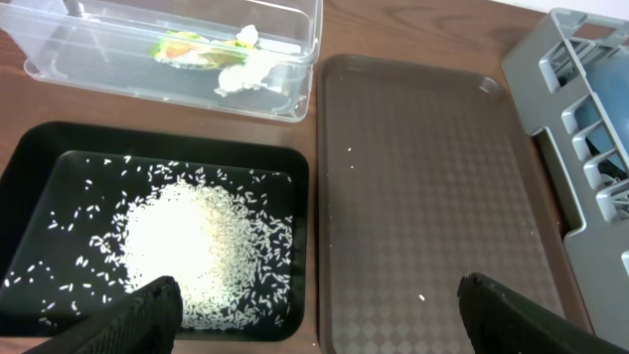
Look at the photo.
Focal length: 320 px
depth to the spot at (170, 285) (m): 0.090
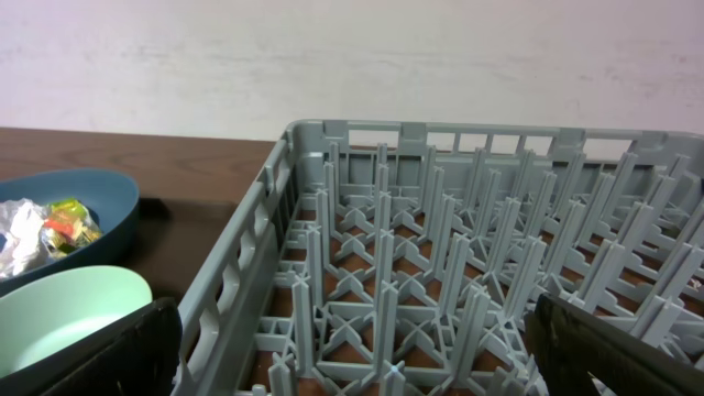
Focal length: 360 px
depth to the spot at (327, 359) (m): 0.263
